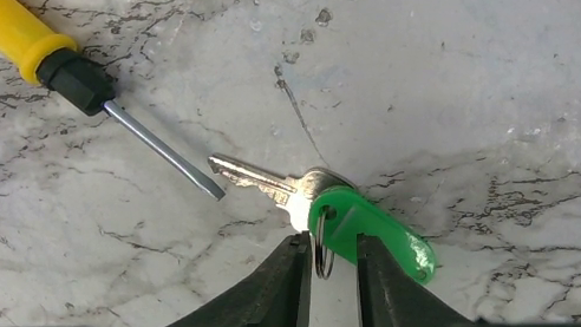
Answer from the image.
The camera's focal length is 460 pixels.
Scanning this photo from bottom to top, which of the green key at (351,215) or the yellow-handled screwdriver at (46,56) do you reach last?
The yellow-handled screwdriver
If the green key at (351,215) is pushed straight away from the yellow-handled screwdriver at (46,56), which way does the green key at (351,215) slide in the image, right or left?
Right
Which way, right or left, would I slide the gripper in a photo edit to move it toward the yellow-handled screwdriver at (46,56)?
Left
